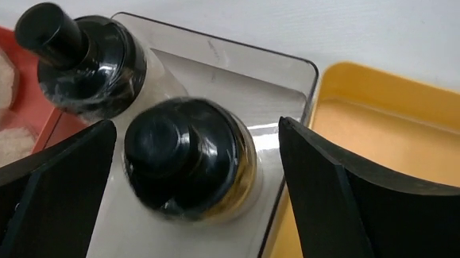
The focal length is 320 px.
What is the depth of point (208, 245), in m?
0.22
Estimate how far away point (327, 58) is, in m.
0.25
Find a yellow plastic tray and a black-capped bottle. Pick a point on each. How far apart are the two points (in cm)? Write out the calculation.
Yellow plastic tray: pixel (399, 121), depth ≈ 22.5 cm
Black-capped bottle: pixel (191, 157), depth ≈ 12.1 cm
Difference across the image ≈ 14.5 cm
Depth difference = 22.5 − 12.1 = 10.4 cm
Distance = √(difference across the image² + depth difference²) = √(14.5² + 10.4²) = 17.8 cm
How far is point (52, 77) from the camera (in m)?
0.16
